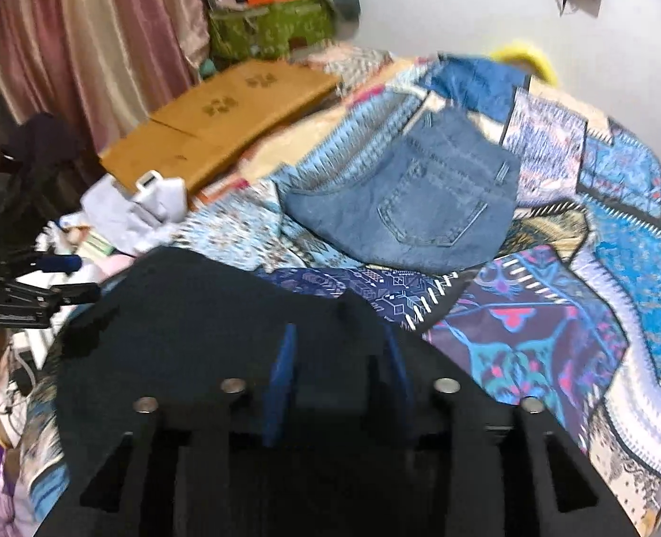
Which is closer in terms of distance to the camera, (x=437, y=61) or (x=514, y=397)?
(x=514, y=397)

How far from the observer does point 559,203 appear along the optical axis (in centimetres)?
29.2

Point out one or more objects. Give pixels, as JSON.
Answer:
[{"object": "pink curtain", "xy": [84, 40]}, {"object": "quilt", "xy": [619, 240]}, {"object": "pants", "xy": [193, 305]}]

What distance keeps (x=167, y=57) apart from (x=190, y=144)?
1.126 metres

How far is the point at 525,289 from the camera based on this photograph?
20.6 cm

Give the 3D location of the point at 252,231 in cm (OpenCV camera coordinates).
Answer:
(-9.2, -4.3, 33.6)

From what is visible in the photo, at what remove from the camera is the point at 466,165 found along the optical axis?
0.373 meters

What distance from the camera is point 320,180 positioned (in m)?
0.385

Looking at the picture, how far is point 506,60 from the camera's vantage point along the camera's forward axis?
2.826 feet

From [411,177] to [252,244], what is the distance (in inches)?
8.79

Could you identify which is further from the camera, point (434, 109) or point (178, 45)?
point (178, 45)

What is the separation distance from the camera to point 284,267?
0.300 metres

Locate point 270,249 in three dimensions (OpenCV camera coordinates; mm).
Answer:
(-66, -21, 322)

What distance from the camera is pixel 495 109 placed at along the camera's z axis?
419 mm

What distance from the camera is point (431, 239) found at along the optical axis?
12.25 inches

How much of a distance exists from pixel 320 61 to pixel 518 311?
0.825 m

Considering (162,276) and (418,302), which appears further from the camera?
(162,276)

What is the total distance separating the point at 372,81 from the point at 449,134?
0.301 m
